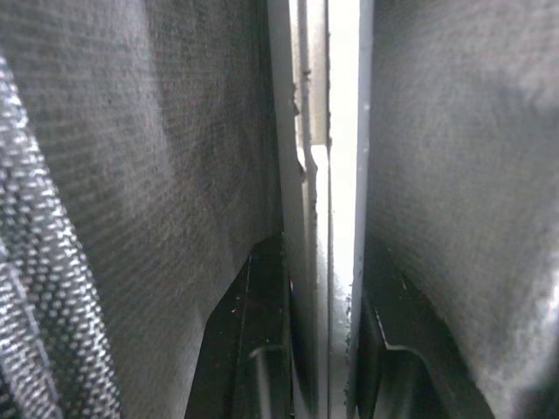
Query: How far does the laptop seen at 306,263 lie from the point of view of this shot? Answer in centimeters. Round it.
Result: approximately 6 centimeters
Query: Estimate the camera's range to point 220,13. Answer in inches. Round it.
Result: approximately 4 inches
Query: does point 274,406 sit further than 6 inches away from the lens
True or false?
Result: false
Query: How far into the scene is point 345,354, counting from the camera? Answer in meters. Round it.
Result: approximately 0.06 meters
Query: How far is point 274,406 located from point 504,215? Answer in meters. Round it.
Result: approximately 0.05 meters
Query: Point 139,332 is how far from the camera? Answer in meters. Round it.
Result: approximately 0.07 meters
